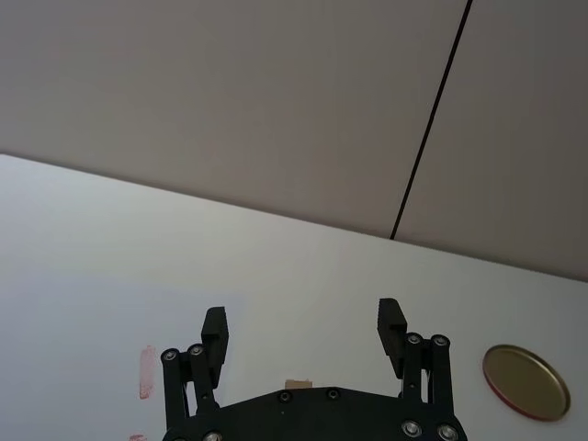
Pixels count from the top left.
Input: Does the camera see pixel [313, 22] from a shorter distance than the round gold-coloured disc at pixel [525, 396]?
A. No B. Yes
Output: A. No
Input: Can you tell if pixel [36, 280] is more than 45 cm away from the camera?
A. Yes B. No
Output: B. No
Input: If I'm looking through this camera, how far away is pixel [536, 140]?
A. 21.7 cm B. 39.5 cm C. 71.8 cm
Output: B. 39.5 cm
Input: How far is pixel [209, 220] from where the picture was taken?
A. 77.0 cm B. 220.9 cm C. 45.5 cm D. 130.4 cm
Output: C. 45.5 cm
